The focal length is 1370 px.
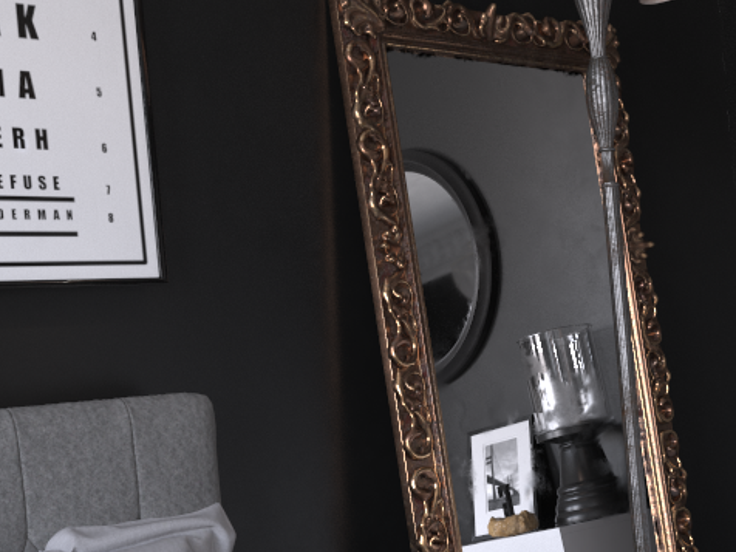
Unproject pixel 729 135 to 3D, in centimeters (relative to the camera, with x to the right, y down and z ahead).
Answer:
(110, -42, 421)

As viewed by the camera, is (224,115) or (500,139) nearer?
(224,115)

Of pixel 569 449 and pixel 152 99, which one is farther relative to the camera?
pixel 569 449

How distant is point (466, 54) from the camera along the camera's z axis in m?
3.40

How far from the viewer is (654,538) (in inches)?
139

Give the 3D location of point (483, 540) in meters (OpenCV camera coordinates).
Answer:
(0.27, 0.61, 3.13)

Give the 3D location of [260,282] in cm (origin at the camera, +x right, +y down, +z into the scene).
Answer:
(-23, 1, 297)

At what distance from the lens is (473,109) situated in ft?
11.2

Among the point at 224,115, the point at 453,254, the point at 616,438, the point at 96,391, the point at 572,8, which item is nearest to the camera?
the point at 96,391

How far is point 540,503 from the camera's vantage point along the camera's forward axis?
3278 mm

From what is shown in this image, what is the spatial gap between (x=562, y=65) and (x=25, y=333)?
1.69m

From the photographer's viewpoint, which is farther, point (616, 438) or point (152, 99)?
point (616, 438)

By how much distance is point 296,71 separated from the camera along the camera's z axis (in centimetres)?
310

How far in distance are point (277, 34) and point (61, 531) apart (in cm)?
125

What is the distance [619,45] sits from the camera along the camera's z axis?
389 centimetres

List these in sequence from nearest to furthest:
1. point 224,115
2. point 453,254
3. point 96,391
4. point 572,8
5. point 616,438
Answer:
point 96,391, point 224,115, point 453,254, point 616,438, point 572,8

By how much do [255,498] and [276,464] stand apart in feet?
0.29

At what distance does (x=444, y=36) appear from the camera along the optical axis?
3.38m

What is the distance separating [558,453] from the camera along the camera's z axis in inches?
132

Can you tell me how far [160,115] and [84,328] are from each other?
1.58 ft

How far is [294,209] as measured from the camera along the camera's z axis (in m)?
3.05

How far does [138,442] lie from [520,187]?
1.34 m

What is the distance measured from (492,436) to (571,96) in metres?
0.99
